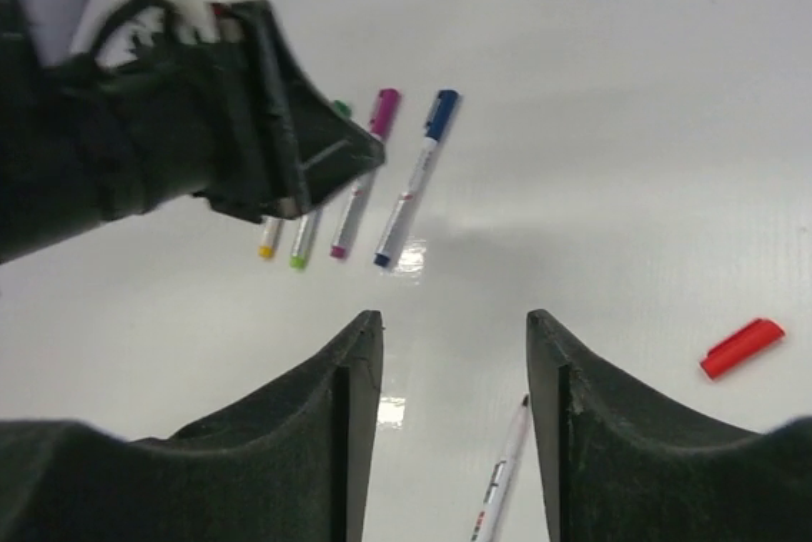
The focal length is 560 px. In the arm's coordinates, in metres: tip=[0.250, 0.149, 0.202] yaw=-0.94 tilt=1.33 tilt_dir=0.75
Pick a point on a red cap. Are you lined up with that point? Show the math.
Red cap: at (742, 346)
Going straight down, the gripper lands at: (606, 413)
Offset right in the picture ≈ 0.072 m
Offset up in the picture ≈ 0.026 m
Picture right, in the arm's axes = (cos(yaw), sin(yaw)) = (cos(-0.94), sin(-0.94)) = (0.590, -0.808)
Picture up, in the arm's axes = (-sin(yaw), cos(yaw)) = (0.808, 0.590)
Move = offset right * picture right + offset up * picture up = 0.072 * (0.590, -0.808) + 0.026 * (0.808, 0.590) = (0.063, -0.043) m
Goal = tip + move = (0.250, 0.149) + (0.063, -0.043) = (0.313, 0.106) m
Distance to move = sqrt(0.063^2 + (-0.043)^2) = 0.076 m
Lined up (within 0.02 m)? 0.076 >= 0.02, so no
